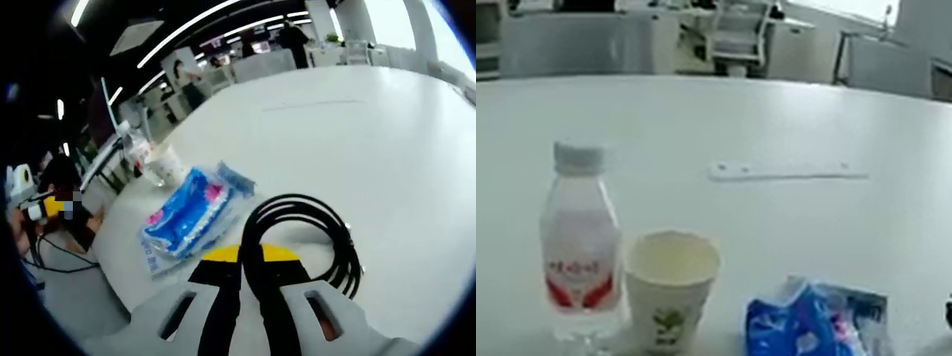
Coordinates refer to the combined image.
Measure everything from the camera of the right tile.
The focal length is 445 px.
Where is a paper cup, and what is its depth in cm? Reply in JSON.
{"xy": [671, 288], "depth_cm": 30.1}
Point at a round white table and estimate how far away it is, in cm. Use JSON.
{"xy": [845, 141], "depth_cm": 84.6}
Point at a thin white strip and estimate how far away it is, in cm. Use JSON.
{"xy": [791, 172], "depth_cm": 67.7}
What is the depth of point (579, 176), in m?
0.254
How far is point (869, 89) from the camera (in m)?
1.601
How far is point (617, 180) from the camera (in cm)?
59.2
